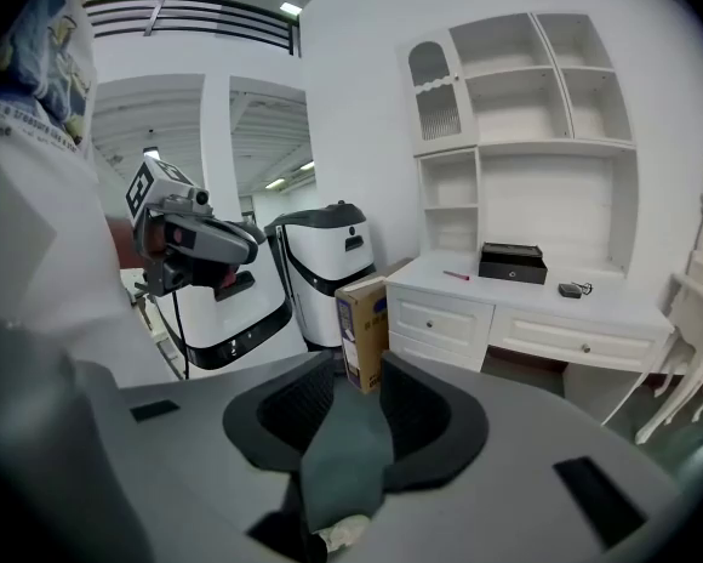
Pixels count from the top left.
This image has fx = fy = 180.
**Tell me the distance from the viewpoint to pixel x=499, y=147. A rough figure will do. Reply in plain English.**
From the lens, pixel x=499, y=147 is about 51 centimetres away.

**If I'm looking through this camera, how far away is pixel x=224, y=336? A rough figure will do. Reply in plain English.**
The camera is separated from pixel x=224, y=336 by 61 centimetres.

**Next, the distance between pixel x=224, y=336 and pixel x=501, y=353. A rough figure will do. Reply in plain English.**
A string stretched from pixel x=224, y=336 to pixel x=501, y=353 would measure 96 centimetres.

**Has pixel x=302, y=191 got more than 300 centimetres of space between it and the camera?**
yep

